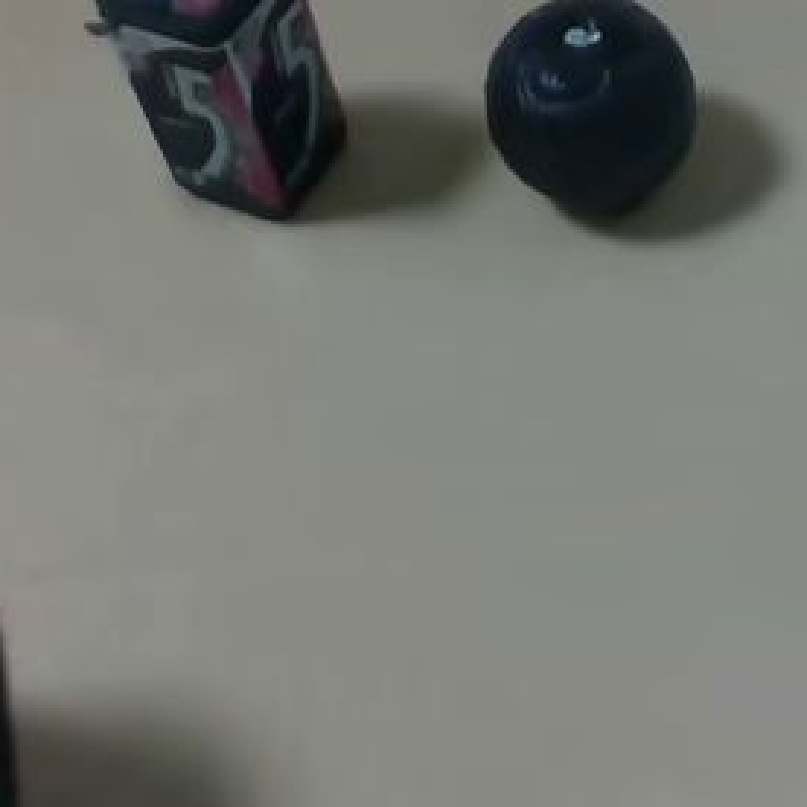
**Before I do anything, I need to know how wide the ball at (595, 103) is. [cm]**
approximately 6.0 cm

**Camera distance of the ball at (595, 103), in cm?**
approximately 46.6 cm

